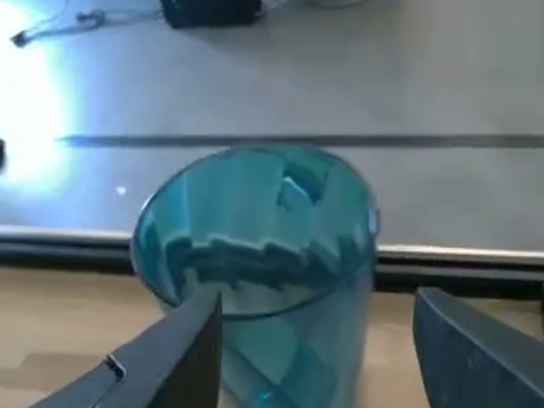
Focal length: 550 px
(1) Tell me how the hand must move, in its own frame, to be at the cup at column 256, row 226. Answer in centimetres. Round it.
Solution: Left 2 cm; down 3 cm; forward 12 cm.
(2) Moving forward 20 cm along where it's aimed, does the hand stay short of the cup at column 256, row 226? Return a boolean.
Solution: False
